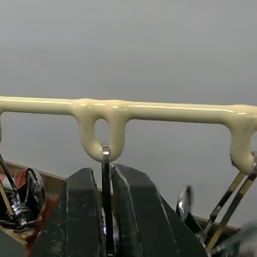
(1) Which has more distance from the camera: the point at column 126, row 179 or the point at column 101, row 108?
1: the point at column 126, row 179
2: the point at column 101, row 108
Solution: 2
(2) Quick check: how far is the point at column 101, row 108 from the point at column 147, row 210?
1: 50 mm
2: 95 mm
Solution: 1
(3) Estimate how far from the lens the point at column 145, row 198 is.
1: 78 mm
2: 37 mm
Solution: 1
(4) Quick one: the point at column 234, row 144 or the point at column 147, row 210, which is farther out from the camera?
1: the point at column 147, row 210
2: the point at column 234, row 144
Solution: 2
